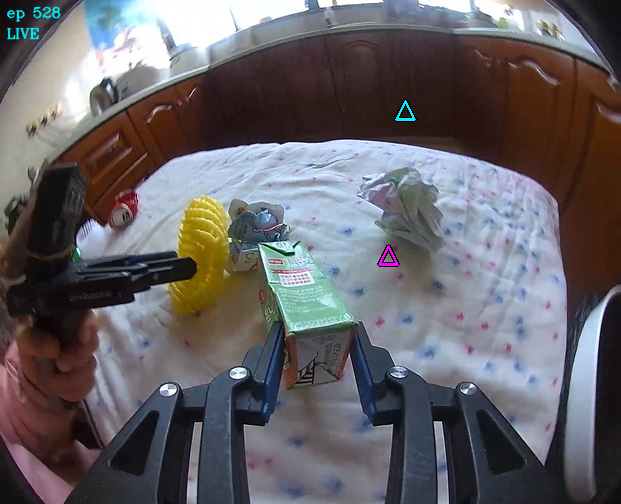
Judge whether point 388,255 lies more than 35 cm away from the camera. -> no
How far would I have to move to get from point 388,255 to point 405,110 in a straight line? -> 130.6 cm
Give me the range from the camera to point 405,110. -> 106.0 cm
